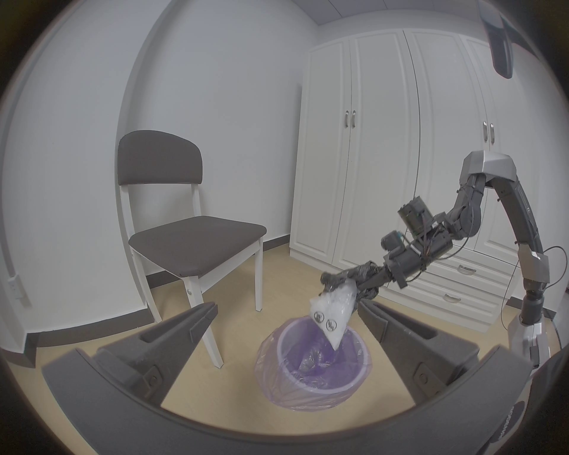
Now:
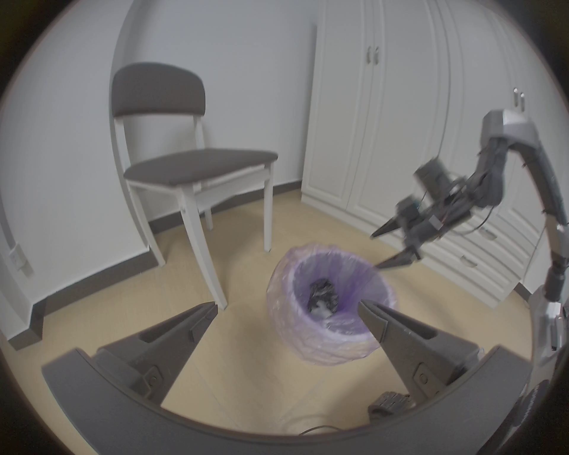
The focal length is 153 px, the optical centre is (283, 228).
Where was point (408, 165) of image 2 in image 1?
[385, 219]
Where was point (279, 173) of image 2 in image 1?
[268, 230]
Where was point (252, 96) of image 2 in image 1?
[244, 161]
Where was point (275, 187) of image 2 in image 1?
[265, 245]
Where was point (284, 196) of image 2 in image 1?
[274, 251]
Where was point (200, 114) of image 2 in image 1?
[197, 183]
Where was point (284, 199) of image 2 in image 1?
[274, 254]
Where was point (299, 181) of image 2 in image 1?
[287, 236]
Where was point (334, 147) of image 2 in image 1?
[318, 208]
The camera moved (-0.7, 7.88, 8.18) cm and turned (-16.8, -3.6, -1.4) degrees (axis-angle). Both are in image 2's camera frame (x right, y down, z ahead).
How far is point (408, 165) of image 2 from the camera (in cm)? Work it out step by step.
Match in image 1: (385, 219)
Lens distortion: too large to triangulate
Depth ~ 59.6 cm
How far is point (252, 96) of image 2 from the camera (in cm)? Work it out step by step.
Match in image 1: (244, 161)
Lens distortion: too large to triangulate
Depth ~ 74.9 cm
